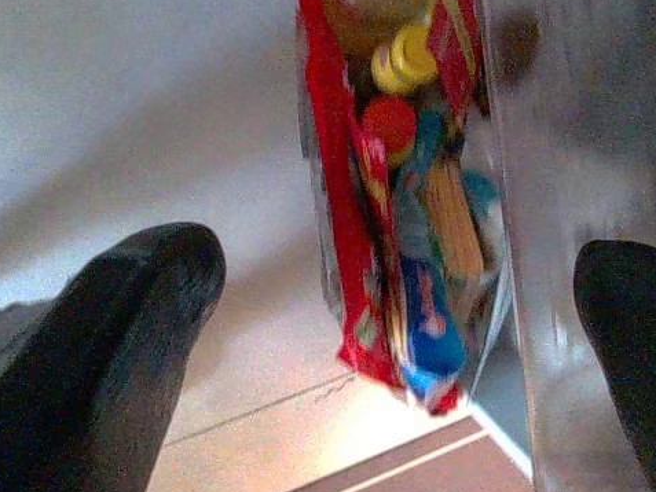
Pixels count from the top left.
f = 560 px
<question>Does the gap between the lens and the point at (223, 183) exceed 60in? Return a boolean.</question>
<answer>False</answer>
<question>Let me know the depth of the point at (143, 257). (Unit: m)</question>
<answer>0.077m.</answer>
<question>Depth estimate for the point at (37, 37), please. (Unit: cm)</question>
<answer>56.3cm.</answer>
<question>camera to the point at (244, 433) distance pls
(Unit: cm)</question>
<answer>67.5cm.</answer>
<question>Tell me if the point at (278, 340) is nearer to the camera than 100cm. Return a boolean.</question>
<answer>True</answer>
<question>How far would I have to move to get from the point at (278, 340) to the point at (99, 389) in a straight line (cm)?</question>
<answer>60.3cm.</answer>
